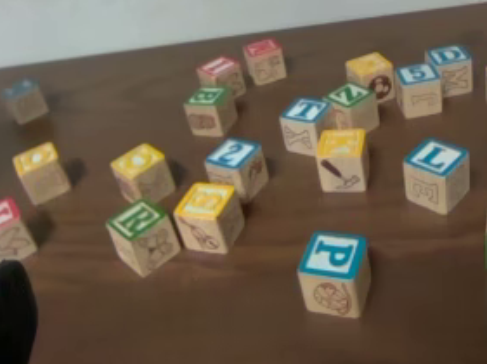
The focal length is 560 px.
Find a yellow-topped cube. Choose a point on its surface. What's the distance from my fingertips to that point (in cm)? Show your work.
Where the fingertips would meet: pixel (310, 313), depth: about 9.5 cm
Yellow-topped cube: pixel (342, 146), depth: about 36.7 cm
Ahead = object depth - fingertip depth = 36.7 - 9.5 = 27.2 cm
Right of the fingertips: about 2.0 cm
Down from the fingertips: about -0.9 cm
Straight-line distance = sqrt(ahead^2 + right^2 + down^2) = sqrt(27.2^2 + 2.0^2 + (-0.9)^2) = 27.3 cm
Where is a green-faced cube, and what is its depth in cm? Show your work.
Pixel: (141, 229)
Edge pixels: (124, 209), (162, 263)
Size in the image = sqrt((162 - 124)^2 + (263 - 209)^2) = 66 px
True size: about 4.0 cm
Distance = focal length * true size / size in the image = 560 * 4.0 / 66 = 33.9 cm
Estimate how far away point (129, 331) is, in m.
0.306
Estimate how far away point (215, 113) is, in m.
0.448
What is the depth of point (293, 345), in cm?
28.2
